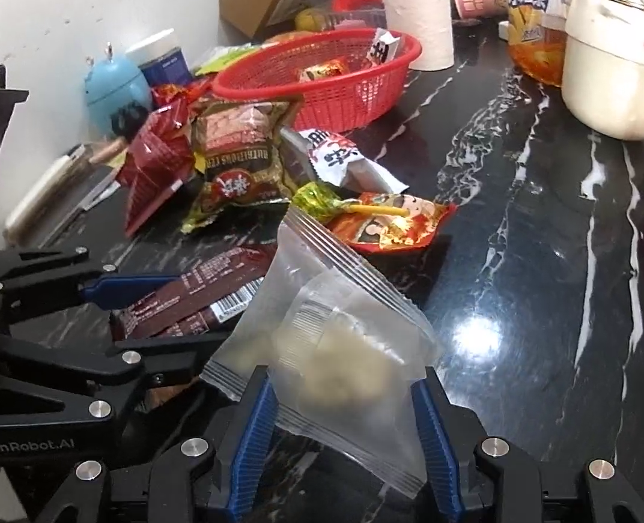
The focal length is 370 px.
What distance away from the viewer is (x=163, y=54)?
41.7cm

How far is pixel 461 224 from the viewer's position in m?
0.20

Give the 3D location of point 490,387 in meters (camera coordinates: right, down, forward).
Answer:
(0.068, 0.051, 0.132)

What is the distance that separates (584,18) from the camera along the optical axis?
17.4 centimetres

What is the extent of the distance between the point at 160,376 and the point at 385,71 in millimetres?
225

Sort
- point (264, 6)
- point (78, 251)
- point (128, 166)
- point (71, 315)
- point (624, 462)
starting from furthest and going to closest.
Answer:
point (264, 6) > point (128, 166) > point (71, 315) > point (78, 251) > point (624, 462)

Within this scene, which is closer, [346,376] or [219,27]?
[346,376]

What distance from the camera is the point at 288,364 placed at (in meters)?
0.12

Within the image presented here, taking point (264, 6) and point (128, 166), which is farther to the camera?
point (264, 6)

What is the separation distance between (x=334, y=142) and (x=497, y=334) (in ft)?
0.48

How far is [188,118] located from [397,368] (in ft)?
0.89

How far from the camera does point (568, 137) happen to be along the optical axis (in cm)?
23.3

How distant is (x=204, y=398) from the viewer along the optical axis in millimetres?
158

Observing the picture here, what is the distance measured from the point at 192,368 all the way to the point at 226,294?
0.128 feet

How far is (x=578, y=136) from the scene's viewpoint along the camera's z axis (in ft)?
0.76

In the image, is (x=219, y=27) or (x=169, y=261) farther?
(x=219, y=27)

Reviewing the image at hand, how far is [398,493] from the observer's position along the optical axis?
0.11 m

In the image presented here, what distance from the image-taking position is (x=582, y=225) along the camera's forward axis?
6.88 inches

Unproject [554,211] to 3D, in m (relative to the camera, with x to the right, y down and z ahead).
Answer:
(0.137, -0.031, 0.186)

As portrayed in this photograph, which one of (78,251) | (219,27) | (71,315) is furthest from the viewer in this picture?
(219,27)

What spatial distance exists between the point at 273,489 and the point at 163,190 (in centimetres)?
21.8

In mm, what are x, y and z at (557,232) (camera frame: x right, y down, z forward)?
(131, -18, 176)

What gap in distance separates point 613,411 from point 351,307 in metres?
0.12
